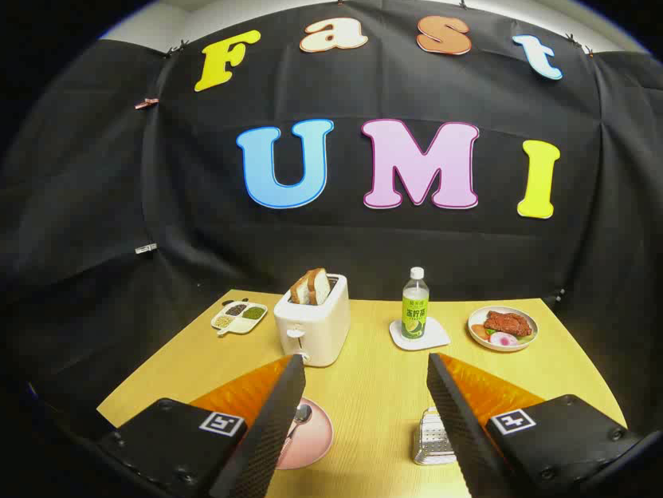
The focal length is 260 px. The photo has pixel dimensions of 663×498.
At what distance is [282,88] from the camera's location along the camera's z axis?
0.734 metres

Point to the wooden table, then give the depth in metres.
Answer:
(371, 390), 0.454 metres

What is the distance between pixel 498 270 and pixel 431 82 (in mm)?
771

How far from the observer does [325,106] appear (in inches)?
28.77

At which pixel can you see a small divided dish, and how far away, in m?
(240,317), 0.787 m

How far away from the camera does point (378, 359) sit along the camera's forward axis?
55.3 cm

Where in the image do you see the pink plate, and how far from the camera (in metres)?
(320, 442), 0.325 metres

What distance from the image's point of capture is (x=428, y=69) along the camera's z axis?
606mm

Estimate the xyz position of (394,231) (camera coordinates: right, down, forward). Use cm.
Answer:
(19.9, -6.4, 82.1)

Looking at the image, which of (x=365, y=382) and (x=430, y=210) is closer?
(x=365, y=382)

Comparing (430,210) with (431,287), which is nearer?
(430,210)

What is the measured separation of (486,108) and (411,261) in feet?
2.130

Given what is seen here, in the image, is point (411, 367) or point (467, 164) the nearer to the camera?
point (411, 367)

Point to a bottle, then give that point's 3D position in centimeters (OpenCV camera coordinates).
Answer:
(415,304), at (18.8, 14.4, 55.7)

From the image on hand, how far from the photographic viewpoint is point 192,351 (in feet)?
2.023

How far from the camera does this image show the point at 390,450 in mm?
295

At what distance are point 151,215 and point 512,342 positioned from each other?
55.38 inches

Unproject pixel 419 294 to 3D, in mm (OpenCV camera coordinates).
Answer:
(196, 119, 555)

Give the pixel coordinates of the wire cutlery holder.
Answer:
(433,437)

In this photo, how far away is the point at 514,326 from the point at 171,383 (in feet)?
2.918

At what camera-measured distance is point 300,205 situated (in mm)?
861

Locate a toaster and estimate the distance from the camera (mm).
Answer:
[314,322], 503 mm

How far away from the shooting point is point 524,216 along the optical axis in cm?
69.6
